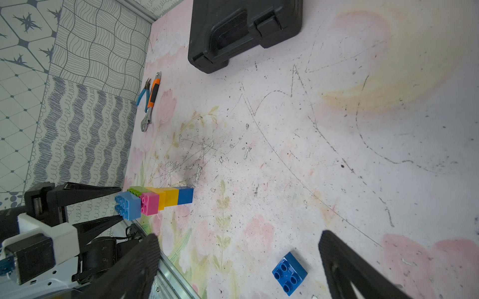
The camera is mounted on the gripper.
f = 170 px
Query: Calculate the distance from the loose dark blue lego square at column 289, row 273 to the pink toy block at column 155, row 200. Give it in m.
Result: 0.240 m
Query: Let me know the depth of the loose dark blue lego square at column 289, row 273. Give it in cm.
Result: 22.2 cm
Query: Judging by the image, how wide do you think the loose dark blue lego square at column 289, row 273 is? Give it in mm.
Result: 37 mm
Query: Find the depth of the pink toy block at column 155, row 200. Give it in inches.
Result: 11.9 in
